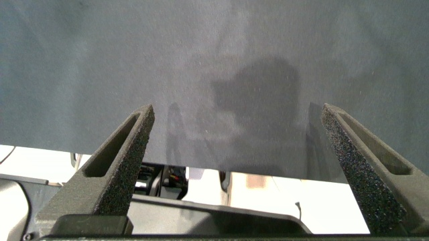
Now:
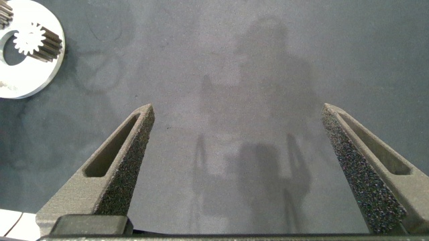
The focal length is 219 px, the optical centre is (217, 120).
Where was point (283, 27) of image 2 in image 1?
out of view
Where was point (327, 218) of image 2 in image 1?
[380, 135]
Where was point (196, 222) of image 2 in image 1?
[181, 145]
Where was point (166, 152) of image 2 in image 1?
[126, 41]
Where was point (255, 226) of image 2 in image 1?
[267, 149]
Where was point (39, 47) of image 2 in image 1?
out of view
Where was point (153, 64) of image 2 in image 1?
out of view
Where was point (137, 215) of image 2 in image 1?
[95, 138]
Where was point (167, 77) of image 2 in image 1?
out of view
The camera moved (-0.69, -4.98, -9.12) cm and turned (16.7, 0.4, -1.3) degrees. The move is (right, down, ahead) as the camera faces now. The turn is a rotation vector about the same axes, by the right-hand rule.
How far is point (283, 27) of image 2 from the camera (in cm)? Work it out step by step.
In image 1: out of view, so can't triangulate
Depth ≈ 25.9 cm
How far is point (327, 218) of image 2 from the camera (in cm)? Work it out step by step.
In image 1: (380, 135)
Lens distortion: small
Corrected for the turn = (380, 135) rotated by (-16.7, -0.4, 1.3) degrees = (388, 206)
Disparity in x = 388 - 327 = 61 px
Pixels from centre = 388 - 217 = 171 px
Depth = (focal length · move right - pixels from centre · move ahead) / disparity = (219 · (-0.69) - 171 · (-9.12)) / 61 = (-151.11 - (-1559.52)) / 61 = 1408.41 / 61 = 23.1 cm
